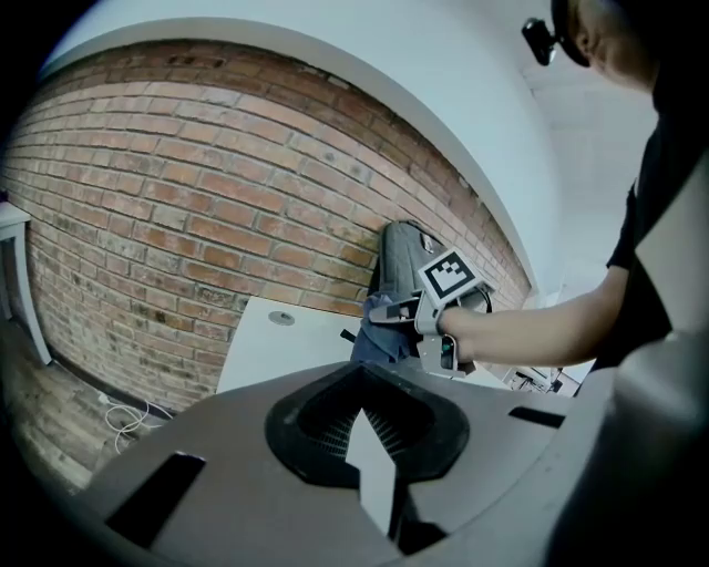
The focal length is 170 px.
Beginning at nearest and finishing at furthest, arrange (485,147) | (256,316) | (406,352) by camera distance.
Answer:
(406,352) < (256,316) < (485,147)

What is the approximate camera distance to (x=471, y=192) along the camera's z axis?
62.7cm

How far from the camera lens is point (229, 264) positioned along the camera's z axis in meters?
0.379

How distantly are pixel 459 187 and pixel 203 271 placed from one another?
954 millimetres

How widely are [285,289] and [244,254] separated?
0.149m

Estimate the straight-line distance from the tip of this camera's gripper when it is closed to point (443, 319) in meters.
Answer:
0.131

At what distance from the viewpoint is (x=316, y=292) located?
0.499m

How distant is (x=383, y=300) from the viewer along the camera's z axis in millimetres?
304

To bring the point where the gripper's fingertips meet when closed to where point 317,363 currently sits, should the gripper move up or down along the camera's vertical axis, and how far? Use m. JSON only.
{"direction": "down", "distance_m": 0.104}

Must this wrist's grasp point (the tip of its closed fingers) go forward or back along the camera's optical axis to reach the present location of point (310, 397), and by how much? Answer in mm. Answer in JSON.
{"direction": "back", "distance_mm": 48}

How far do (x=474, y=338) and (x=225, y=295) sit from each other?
55.6 cm

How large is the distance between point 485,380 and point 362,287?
530mm

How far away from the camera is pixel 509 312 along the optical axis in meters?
0.161

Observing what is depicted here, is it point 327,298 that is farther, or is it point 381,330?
point 327,298

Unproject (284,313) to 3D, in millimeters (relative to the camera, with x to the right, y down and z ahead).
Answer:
(-190, 86, 412)

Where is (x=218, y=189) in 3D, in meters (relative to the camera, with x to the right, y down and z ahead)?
(-0.341, -0.227, 0.313)

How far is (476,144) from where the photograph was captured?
1.301ft

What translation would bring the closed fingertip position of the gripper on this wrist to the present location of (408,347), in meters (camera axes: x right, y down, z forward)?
(0.076, 0.055, 0.147)

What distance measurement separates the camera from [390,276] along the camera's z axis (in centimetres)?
36.9

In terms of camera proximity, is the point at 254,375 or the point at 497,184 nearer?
the point at 254,375

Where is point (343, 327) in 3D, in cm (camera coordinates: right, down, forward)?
(-3.7, 13.4, 47.6)

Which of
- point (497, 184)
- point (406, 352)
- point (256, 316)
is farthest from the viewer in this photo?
point (497, 184)

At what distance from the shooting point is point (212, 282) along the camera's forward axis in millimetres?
371

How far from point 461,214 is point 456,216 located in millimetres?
36

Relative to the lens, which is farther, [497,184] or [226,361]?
[497,184]

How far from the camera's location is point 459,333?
186 mm

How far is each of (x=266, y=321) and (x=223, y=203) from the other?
314 millimetres
